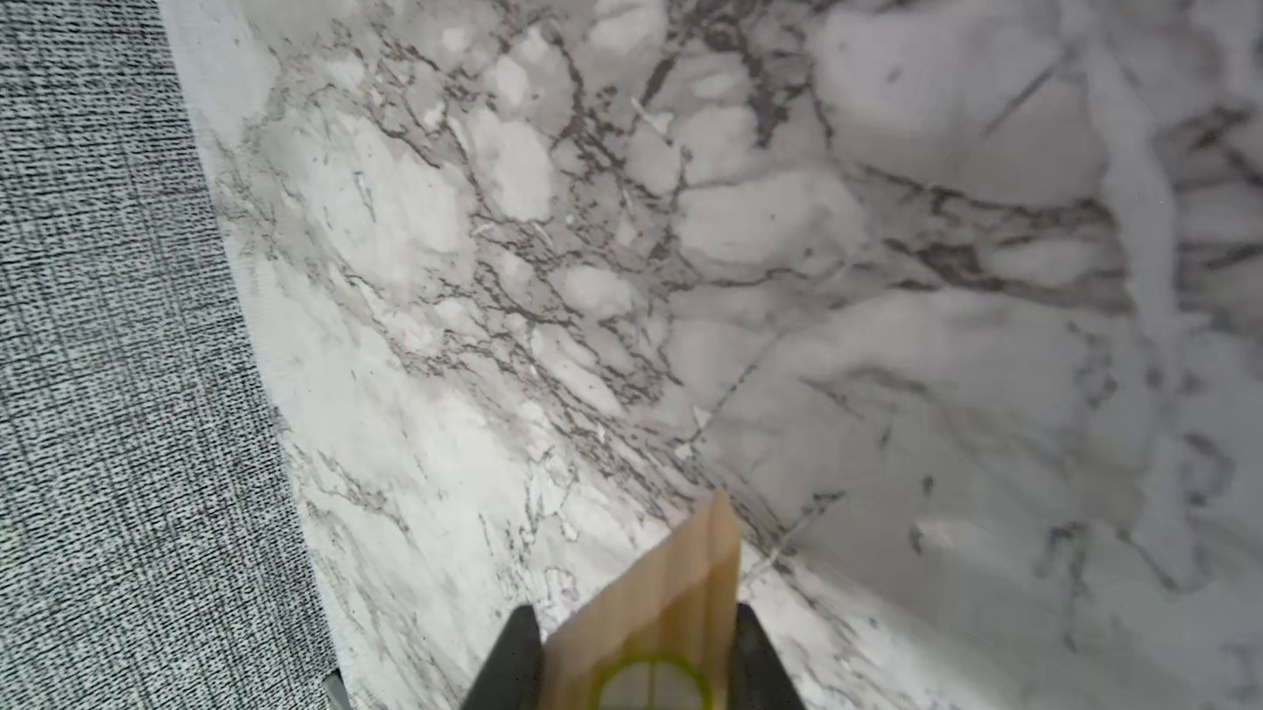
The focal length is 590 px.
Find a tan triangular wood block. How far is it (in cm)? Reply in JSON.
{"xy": [634, 701], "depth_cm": 8.3}
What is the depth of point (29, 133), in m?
0.330
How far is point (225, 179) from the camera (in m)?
0.303
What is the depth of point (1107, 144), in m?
0.062
